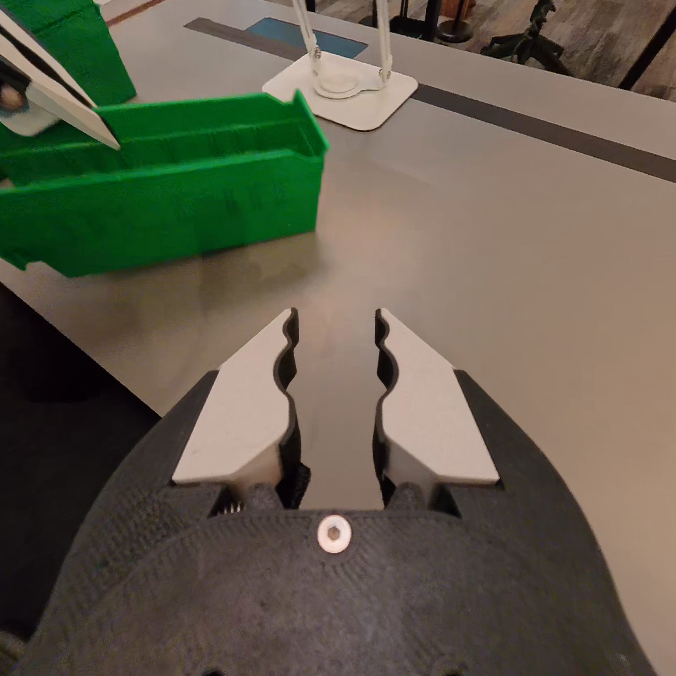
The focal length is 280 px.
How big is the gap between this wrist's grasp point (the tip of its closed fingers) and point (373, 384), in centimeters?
12.9

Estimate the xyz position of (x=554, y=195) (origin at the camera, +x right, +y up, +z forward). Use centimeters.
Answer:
(27.2, 18.0, 35.7)

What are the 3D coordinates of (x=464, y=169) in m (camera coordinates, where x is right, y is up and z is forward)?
(0.171, 0.227, 0.383)

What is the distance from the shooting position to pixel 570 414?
9.67 inches

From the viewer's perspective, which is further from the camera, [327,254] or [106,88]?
[106,88]

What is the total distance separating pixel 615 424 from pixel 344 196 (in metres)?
0.367

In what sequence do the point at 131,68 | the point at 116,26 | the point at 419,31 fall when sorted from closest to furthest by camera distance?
the point at 131,68, the point at 116,26, the point at 419,31

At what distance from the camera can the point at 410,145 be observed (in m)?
0.408

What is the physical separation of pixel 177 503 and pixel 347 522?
0.113 feet

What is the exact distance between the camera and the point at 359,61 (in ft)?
1.643

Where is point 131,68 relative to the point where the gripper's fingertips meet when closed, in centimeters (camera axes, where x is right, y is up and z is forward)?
(-38.4, 48.7, 37.6)

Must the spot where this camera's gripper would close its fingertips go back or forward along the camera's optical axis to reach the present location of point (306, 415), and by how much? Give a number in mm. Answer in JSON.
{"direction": "forward", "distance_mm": 101}

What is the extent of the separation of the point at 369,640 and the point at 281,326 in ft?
0.306

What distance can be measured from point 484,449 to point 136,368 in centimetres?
31.3

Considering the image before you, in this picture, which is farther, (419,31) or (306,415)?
(419,31)

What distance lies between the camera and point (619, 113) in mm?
421

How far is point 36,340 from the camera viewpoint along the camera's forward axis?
0.309 m

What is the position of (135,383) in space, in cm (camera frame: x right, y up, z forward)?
(-19.4, -4.4, 27.1)

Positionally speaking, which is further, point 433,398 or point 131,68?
point 131,68

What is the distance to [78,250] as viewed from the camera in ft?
0.851

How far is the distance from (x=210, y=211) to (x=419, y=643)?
310 mm

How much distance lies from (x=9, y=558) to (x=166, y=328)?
0.208 meters

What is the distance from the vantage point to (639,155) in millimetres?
382

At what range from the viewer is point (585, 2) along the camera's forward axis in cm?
207.7

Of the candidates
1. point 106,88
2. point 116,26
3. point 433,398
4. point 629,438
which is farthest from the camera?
point 116,26

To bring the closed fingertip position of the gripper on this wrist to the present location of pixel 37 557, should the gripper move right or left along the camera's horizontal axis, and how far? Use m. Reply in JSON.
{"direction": "left", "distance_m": 0.232}

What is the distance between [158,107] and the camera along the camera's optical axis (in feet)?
0.869
